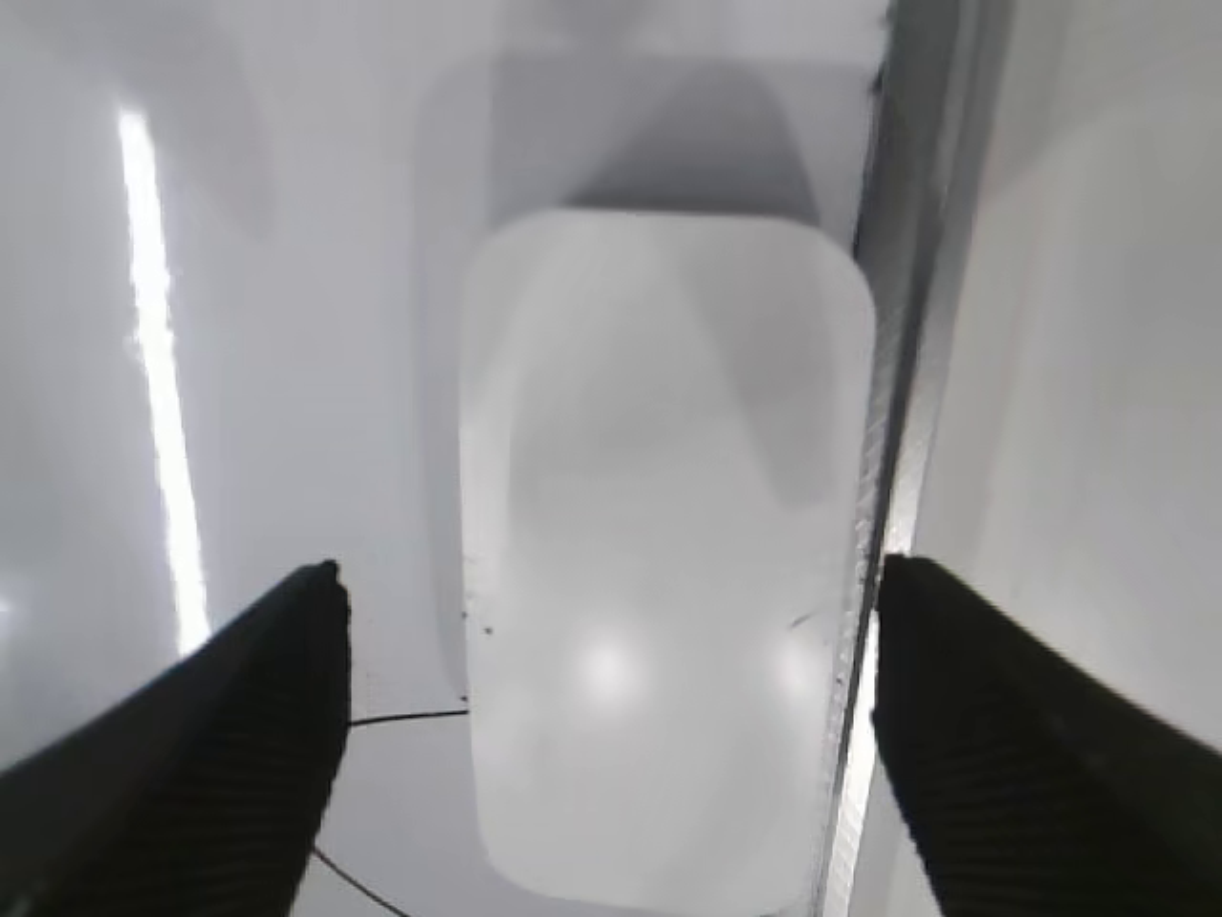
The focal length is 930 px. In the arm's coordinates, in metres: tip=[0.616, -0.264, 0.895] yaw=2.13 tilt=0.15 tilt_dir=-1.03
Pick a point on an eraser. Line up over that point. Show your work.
Eraser: at (659, 554)
Going straight down, the gripper lands at: (637, 477)
Error right in the picture ~ 0.005 m
Error up in the picture ~ -0.015 m
Picture right, in the arm's axes = (cos(yaw), sin(yaw)) = (cos(2.13), sin(2.13)) = (-0.531, 0.848)
Picture up, in the arm's axes = (-sin(yaw), cos(yaw)) = (-0.848, -0.531)
Move = error right * picture right + error up * picture up = 0.005 * (-0.531, 0.848) + (-0.015) * (-0.848, -0.531) = (0.010, 0.012) m
New position = tip + move = (0.616, -0.264) + (0.010, 0.012) = (0.626, -0.252) m
Distance to move = sqrt(0.010**2 + 0.012**2) = 0.016 m
Already lined up (within 0.02 m)? 0.016 < 0.02, so yes
